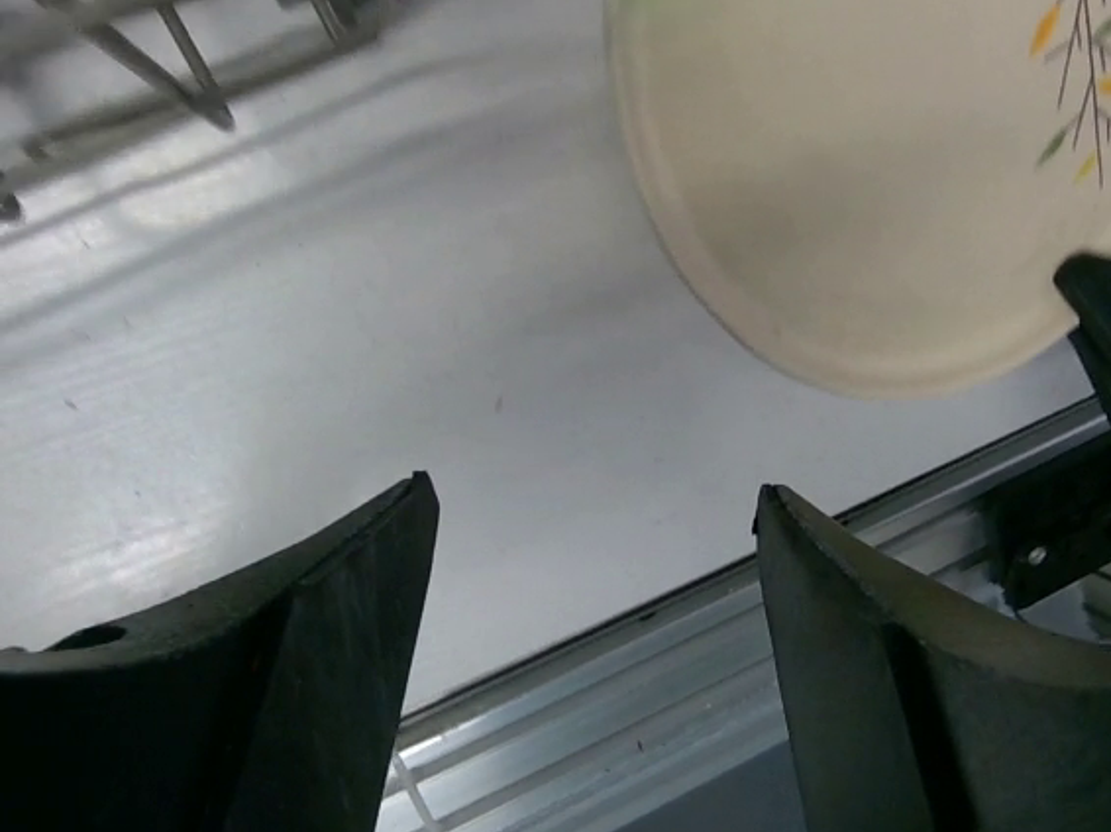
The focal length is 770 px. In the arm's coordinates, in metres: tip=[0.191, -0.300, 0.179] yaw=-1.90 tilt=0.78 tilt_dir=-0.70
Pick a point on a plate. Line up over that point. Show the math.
Plate: pixel (884, 146)
Going straight down, the gripper lands at: (468, 382)
Offset right in the image ≈ 0.105 m
Offset up in the image ≈ 0.081 m
Image right, in the arm's axes = (cos(yaw), sin(yaw)) = (cos(-1.90), sin(-1.90)) = (-0.323, -0.946)
Image up, in the arm's axes = (-sin(yaw), cos(yaw)) = (0.946, -0.323)
Move = offset right * image right + offset up * image up = 0.105 * (-0.323, -0.946) + 0.081 * (0.946, -0.323) = (0.043, -0.125) m
Goal = tip + move = (0.191, -0.300) + (0.043, -0.125) = (0.234, -0.425) m
Length of the move = sqrt(0.043^2 + (-0.125)^2) = 0.132 m
Already lined up (within 0.02 m)? 0.132 >= 0.02, so no
